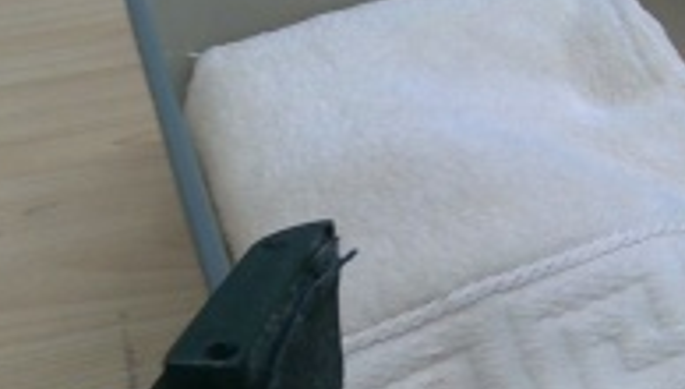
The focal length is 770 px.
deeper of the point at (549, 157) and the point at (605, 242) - the point at (549, 157)
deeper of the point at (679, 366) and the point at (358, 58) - the point at (358, 58)
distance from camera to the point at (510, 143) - 0.224 m
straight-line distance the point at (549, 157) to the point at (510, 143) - 0.012 m
